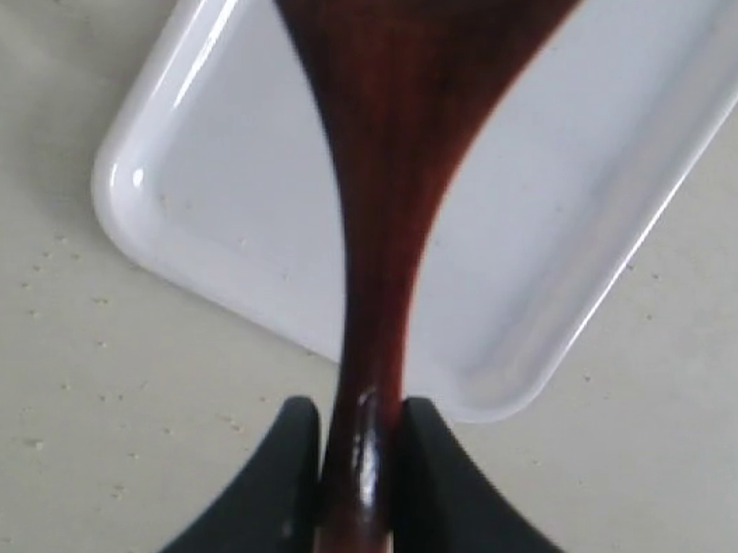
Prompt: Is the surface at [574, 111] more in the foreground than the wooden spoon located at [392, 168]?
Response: no

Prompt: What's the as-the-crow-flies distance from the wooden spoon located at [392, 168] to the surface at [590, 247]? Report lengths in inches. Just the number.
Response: 8.5

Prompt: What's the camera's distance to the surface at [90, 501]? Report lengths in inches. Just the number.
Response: 10.9

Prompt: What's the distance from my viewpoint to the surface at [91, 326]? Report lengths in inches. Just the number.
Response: 10.2

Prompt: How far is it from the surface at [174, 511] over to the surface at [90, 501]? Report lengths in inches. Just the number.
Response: 1.3

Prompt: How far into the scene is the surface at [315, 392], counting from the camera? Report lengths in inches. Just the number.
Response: 11.2

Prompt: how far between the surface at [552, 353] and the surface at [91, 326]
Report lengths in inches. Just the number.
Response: 7.3

